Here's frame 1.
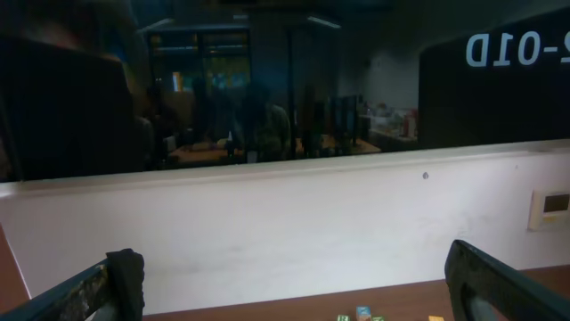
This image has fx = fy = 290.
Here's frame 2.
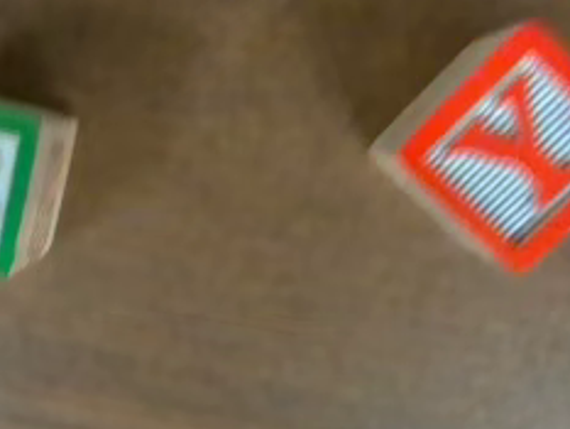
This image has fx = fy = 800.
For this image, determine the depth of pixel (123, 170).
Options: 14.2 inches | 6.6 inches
6.6 inches
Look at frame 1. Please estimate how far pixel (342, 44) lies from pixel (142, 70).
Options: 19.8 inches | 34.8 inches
19.8 inches
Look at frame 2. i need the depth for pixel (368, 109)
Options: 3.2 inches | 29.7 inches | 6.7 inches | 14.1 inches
6.7 inches
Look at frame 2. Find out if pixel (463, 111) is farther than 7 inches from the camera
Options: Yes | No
No
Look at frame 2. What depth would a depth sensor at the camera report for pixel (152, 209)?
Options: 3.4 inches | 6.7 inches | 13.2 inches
6.7 inches
